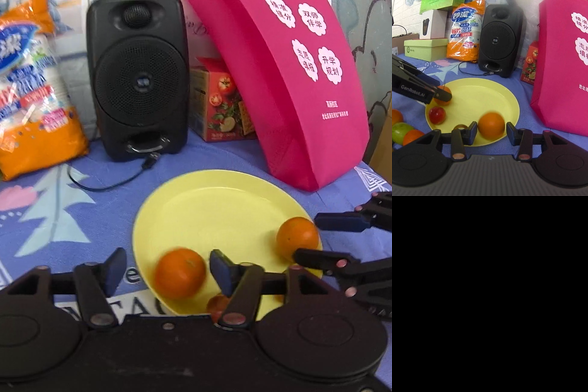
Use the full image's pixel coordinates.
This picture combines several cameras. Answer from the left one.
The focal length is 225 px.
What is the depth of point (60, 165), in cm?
30.4
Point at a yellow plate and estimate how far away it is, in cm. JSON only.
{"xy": [219, 205], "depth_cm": 24.3}
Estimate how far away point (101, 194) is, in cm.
25.6
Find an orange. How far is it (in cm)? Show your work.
Pixel: (179, 273)
Endpoints: (156, 261), (201, 288)
Apparent size = sqrt((201 - 156)**2 + (288 - 261)**2) = 52 px
Physical size ~ 3.8 cm
Depth = focal length * physical size / apparent size = 225 * 3.8 / 52 = 16.4 cm
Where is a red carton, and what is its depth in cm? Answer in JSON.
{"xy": [222, 103], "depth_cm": 30.4}
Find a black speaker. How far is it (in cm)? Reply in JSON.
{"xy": [137, 78], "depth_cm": 24.1}
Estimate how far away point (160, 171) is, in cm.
28.8
